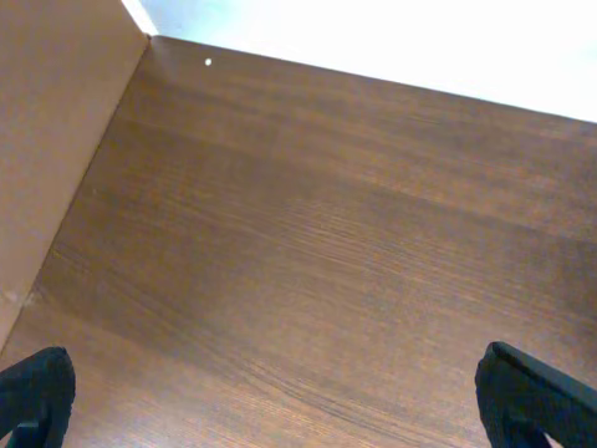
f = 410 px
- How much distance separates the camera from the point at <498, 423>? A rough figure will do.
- 3 in
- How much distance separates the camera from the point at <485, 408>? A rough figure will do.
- 4 in
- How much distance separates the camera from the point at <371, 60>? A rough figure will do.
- 20 in
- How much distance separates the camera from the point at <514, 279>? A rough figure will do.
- 18 in
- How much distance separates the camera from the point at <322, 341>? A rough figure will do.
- 18 in
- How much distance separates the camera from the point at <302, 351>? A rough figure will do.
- 18 in
